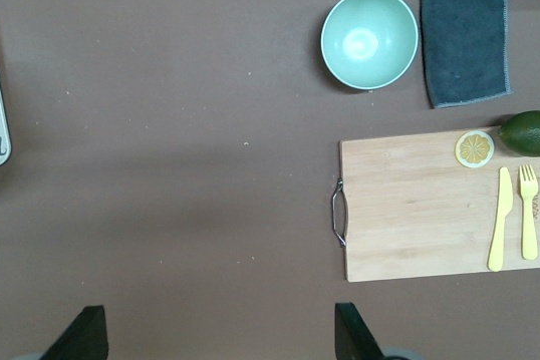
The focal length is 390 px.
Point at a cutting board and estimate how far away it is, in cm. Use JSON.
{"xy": [422, 210], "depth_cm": 62.1}
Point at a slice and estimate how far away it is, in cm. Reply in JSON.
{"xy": [476, 146], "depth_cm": 59.7}
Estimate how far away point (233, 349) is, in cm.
68.4
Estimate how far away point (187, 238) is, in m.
0.65
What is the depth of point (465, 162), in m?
0.60
